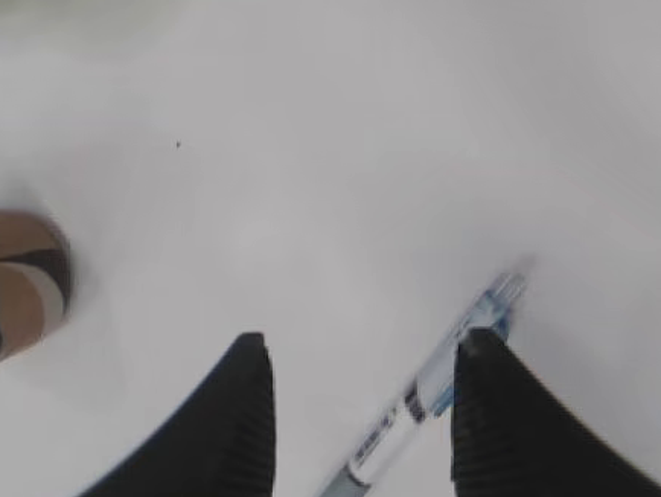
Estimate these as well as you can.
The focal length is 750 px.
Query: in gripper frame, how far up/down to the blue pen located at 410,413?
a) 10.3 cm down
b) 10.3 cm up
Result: a) 10.3 cm down
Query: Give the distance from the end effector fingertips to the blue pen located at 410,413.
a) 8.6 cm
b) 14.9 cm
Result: b) 14.9 cm
